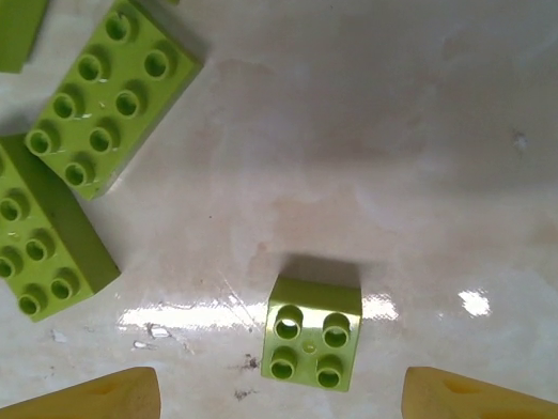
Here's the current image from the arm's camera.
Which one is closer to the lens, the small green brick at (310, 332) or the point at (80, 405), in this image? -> Between the small green brick at (310, 332) and the point at (80, 405), the one that comes first in depth is the point at (80, 405).
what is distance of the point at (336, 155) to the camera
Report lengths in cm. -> Looking through the camera, the point at (336, 155) is about 14.4 cm away.
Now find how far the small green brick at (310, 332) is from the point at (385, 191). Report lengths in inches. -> The small green brick at (310, 332) lies at a distance from the point at (385, 191) of about 2.1 in.
